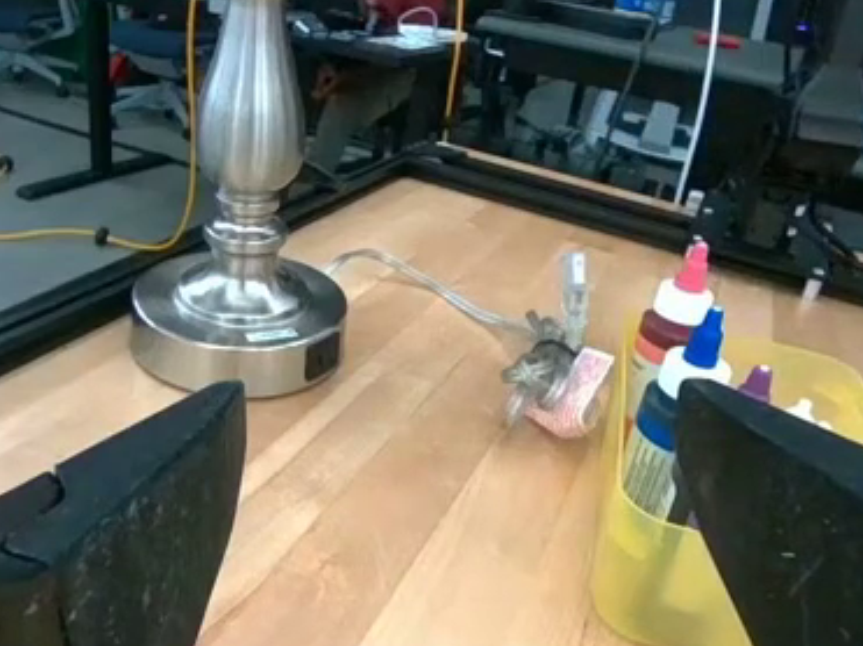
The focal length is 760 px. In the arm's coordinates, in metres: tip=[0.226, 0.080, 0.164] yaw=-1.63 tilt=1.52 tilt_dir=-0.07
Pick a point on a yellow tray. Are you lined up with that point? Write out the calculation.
Yellow tray: pixel (661, 603)
Spot straight below the gripper: below the picture
Offset right in the picture ≈ 0.111 m
Offset up in the picture ≈ 0.114 m
Picture right, in the arm's axes = (cos(yaw), sin(yaw)) = (cos(-1.63), sin(-1.63)) = (-0.059, -0.998)
Picture up, in the arm's axes = (-sin(yaw), cos(yaw)) = (0.998, -0.059)
Move = offset right × picture right + offset up × picture up = 0.111 × (-0.059, -0.998) + 0.114 × (0.998, -0.059) = (0.107, -0.118) m
Target = tip + move = (0.226, 0.080) + (0.107, -0.118) = (0.333, -0.038) m
Length of the move = √(0.107² + (-0.118)²) = 0.159 m
Lined up (within 0.02 m)? 0.159 ≥ 0.02, so no
